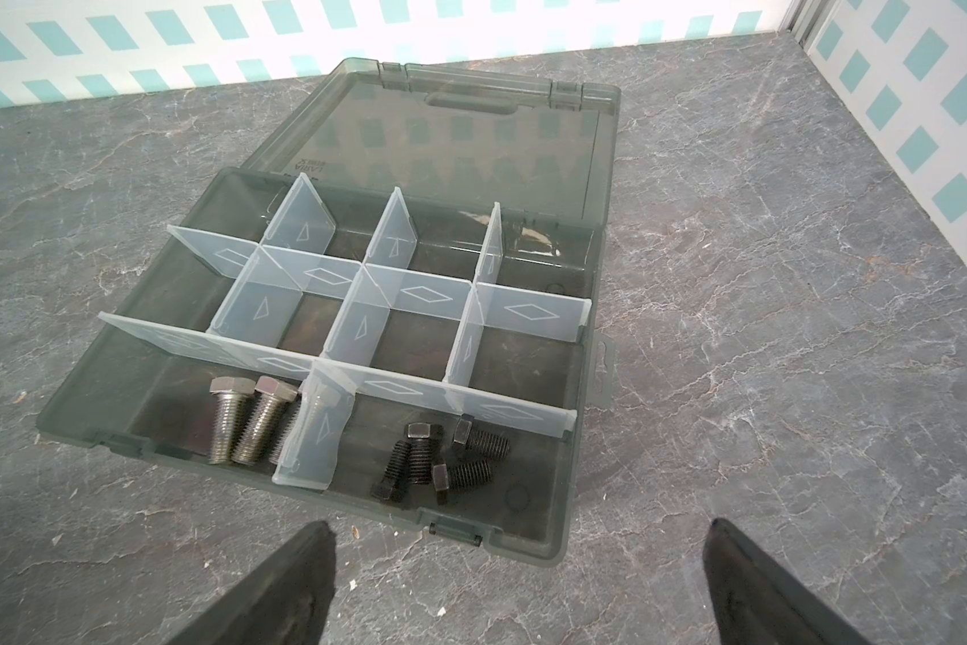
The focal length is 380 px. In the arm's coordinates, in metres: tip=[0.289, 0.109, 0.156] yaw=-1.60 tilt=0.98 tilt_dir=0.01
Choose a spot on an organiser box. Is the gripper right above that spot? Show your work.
Organiser box: pixel (69, 424)
Spot straight below the gripper: (525, 555)
Error right in the picture ≈ -0.262 m
Error up in the picture ≈ 0.062 m
Picture right, in the arm's axes = (cos(yaw), sin(yaw)) = (cos(-1.60), sin(-1.60)) = (-0.029, -1.000)
Picture up, in the arm's axes = (-sin(yaw), cos(yaw)) = (1.000, -0.029)
Move = error right × picture right + error up × picture up = -0.262 × (-0.029, -1.000) + 0.062 × (1.000, -0.029) = (0.070, 0.260) m
Goal = tip + move = (0.289, 0.109) + (0.070, 0.260) = (0.359, 0.369) m
Distance to move = √(0.070² + 0.260²) = 0.269 m
Lined up (within 0.02 m)? 0.269 ≥ 0.02, so no
